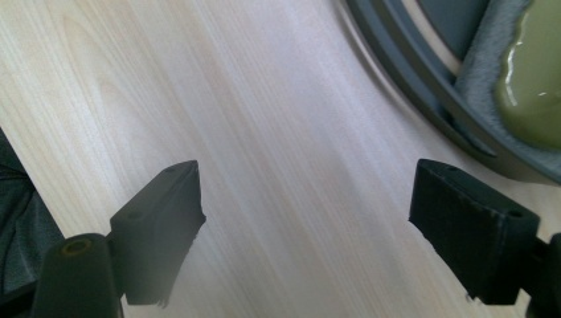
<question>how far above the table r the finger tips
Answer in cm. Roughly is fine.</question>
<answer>6 cm.</answer>
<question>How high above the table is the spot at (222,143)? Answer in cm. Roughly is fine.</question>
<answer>0 cm.</answer>
